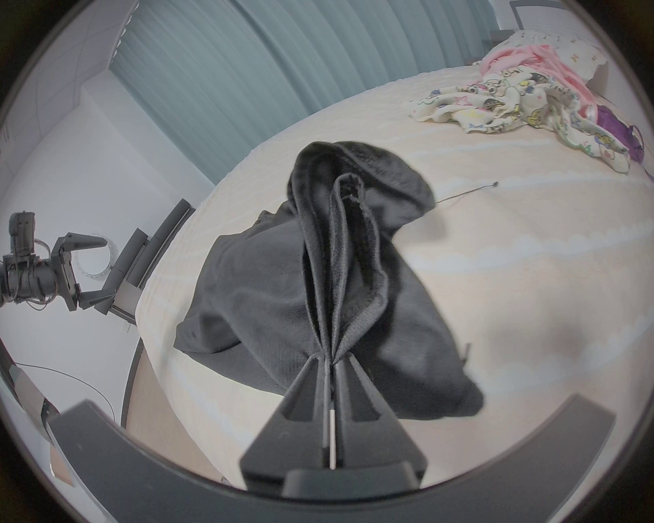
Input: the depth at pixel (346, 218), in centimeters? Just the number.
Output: 12
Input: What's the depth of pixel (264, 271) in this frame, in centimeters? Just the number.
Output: 14
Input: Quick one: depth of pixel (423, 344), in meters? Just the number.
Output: 0.08
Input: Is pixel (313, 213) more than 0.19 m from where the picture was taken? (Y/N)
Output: N
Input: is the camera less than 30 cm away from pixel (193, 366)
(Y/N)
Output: Y
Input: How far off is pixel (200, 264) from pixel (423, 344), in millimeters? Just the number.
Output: 420
